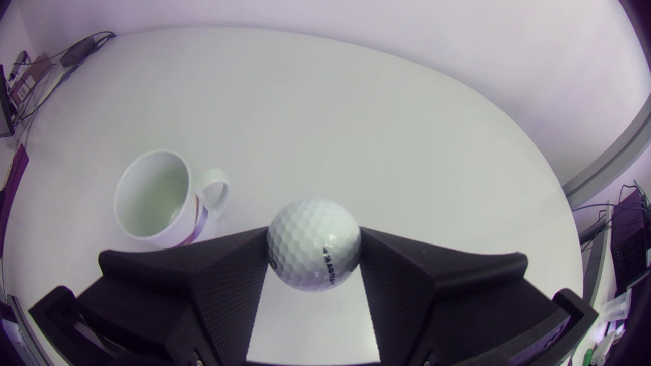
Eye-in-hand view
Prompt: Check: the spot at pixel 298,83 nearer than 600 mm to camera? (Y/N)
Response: Y

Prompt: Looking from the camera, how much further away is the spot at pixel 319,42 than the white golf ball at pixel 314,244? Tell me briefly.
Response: The spot at pixel 319,42 is farther by 332 mm.

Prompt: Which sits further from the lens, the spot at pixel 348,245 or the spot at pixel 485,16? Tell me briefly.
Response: The spot at pixel 485,16 is deeper.

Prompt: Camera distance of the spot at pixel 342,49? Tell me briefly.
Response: The camera is 437 mm from the spot at pixel 342,49.

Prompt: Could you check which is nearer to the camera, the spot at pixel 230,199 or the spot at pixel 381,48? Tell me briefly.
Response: The spot at pixel 230,199 is in front.

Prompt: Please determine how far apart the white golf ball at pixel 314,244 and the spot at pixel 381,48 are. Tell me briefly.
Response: Estimated: 486 mm.

